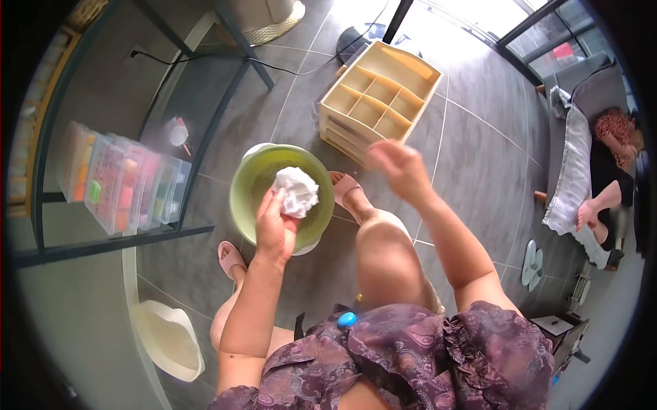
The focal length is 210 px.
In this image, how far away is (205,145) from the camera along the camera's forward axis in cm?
48.9

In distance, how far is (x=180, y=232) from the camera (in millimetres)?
516

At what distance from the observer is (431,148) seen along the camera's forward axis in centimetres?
70.1

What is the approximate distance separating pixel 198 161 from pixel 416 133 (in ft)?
2.394

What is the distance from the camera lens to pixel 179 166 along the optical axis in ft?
1.413

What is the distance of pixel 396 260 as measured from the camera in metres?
0.289

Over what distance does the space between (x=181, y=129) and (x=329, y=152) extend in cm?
48.7

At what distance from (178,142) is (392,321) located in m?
0.617

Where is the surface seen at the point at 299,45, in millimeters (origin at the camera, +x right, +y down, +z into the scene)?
(-118, -639, 655)

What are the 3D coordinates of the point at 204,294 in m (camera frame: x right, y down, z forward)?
(-0.507, 0.363, 0.702)

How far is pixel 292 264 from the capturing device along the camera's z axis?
2.365 ft

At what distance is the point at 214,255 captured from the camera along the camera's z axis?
0.703 metres

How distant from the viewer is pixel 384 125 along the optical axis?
441mm

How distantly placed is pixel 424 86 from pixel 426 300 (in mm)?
503

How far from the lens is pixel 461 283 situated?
0.279 metres

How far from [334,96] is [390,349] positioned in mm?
473

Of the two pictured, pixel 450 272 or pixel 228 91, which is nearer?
pixel 450 272

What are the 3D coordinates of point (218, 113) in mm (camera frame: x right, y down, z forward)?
(-300, -251, 478)

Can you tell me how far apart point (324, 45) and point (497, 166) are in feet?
2.935
